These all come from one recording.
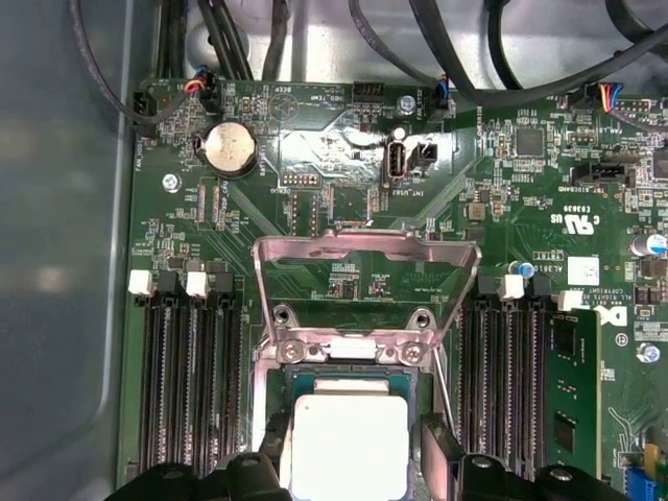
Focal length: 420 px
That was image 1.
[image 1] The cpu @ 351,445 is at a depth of 0.150m.
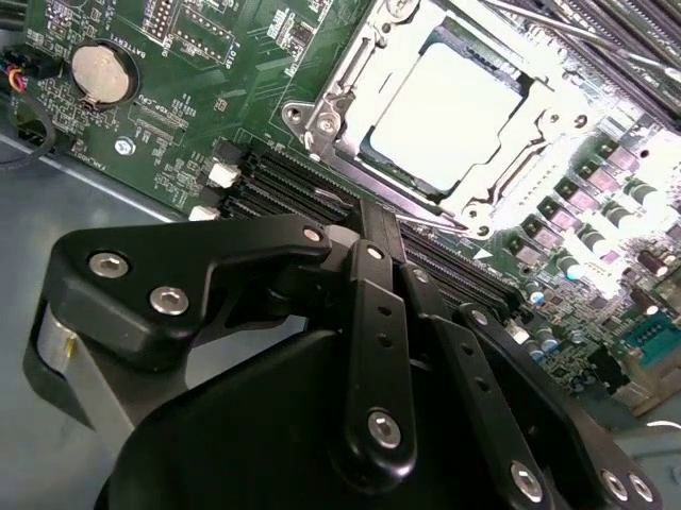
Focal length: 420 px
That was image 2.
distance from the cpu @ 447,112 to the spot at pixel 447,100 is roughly 0.004m
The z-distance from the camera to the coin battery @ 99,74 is 0.150m.
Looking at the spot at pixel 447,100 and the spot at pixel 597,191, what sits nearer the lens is the spot at pixel 447,100.
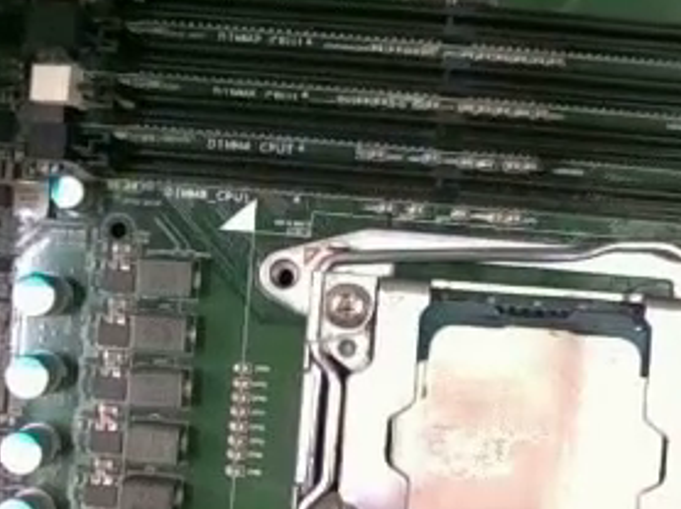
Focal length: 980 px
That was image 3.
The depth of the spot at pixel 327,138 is 0.186m.
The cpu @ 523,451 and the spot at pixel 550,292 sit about 0.030m from each other.
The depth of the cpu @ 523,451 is 0.175m.
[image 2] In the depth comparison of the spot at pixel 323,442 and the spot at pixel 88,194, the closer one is the spot at pixel 323,442.
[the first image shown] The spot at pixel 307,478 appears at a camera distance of 0.147m.
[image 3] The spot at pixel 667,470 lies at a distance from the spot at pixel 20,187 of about 0.132m.
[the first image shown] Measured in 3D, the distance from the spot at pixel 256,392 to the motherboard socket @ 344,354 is 0.038m.
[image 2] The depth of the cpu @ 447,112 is 0.152m.
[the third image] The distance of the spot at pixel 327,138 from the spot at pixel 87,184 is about 0.046m.
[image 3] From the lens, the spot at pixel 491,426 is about 0.175m away.
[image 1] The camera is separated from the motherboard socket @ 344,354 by 0.159m.
